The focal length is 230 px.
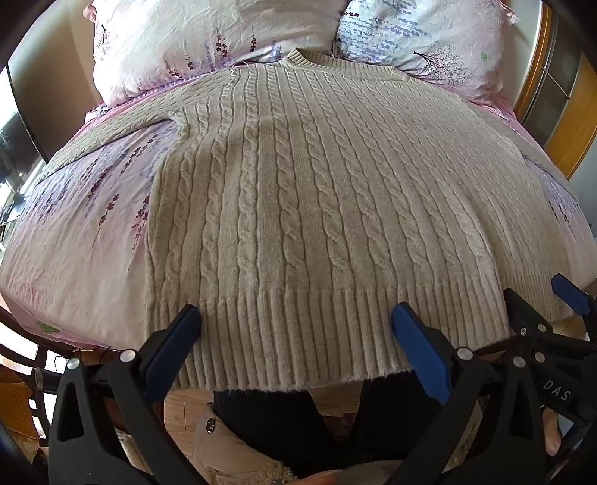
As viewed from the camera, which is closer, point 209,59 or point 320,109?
point 320,109

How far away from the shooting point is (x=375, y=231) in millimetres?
130

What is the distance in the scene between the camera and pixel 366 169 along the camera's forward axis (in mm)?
160

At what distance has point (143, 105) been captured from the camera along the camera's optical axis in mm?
268

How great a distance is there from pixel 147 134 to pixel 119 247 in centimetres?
17.2

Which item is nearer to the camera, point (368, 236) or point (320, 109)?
point (368, 236)

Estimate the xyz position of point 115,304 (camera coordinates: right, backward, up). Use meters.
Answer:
(-0.119, -0.111, -0.040)

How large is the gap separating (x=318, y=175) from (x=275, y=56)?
32.9 centimetres

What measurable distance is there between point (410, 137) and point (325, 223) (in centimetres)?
15.2

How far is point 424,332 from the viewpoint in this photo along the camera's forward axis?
7.8 cm

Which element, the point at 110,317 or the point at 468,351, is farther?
the point at 110,317

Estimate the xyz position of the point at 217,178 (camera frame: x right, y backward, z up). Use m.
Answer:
(-0.057, -0.152, 0.046)

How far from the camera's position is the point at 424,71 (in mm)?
305

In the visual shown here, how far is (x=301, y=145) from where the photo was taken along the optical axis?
0.564ft

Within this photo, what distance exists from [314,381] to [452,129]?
1.028 feet

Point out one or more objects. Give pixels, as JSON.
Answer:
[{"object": "pink floral sheet", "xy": [75, 239]}, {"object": "cream cable-knit sweater", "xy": [298, 194]}]

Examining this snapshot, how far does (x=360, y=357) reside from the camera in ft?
0.316

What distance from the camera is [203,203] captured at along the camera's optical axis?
0.144 meters
